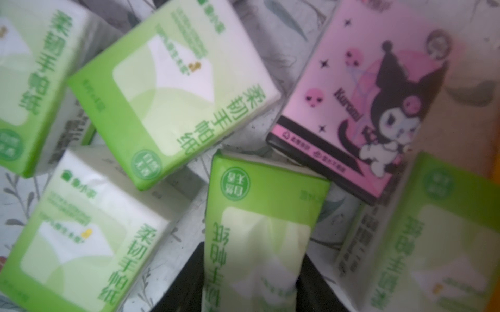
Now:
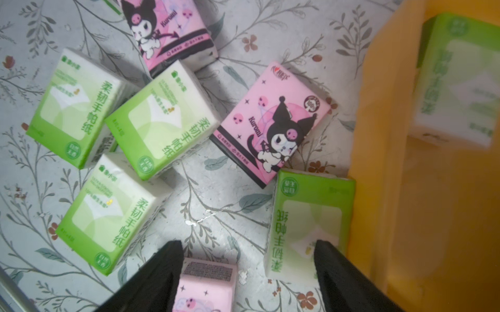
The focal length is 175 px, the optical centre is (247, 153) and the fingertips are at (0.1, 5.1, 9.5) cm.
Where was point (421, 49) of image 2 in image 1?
out of view
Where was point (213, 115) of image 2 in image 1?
[272, 81]
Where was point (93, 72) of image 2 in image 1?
out of view
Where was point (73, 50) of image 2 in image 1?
out of view
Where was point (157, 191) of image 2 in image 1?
[170, 211]
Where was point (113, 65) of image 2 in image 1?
out of view
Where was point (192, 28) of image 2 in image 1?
out of view
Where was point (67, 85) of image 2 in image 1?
out of view
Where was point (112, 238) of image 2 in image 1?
[98, 292]
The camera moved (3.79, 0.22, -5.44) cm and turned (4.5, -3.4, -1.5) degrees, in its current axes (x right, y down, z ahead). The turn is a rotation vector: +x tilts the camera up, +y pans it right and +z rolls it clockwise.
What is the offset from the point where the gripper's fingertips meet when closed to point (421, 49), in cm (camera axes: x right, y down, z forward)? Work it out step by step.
In image 1: out of view, so can't triangulate
Estimated depth ≈ 11.6 cm
Right of the camera ≈ 11.5 cm
Down from the camera ≈ -6.4 cm
Offset = (right, down, depth) - fingertips = (11.5, -6.4, 11.6) - (0.1, 5.1, 9.5) = (11.4, -11.5, 2.1) cm
Is that point where the fingertips would close? no
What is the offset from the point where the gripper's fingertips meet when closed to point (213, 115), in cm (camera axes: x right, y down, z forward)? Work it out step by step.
In image 1: (272, 81)
Lens distortion: small
Corrected for the turn = (272, 81) rotated by (-4.5, 3.4, 1.5) degrees = (284, 97)
Shift in x = 284 - 213 = 71 px
Pixels from centre = 284 - 247 = 37 px
Depth = (focal length · move right - pixels from centre · move ahead) / shift = (175 · 3.79 - 37 · (-5.44)) / 71 = (663.25 - (-201.28)) / 71 = 864.53 / 71 = 12.2 cm
Right of the camera ≈ -2.4 cm
Down from the camera ≈ -2.5 cm
Offset = (right, down, depth) - fingertips = (-2.4, -2.5, 12.2) - (0.1, 5.1, 9.5) = (-2.5, -7.6, 2.7) cm
Is that point where the fingertips would close? no
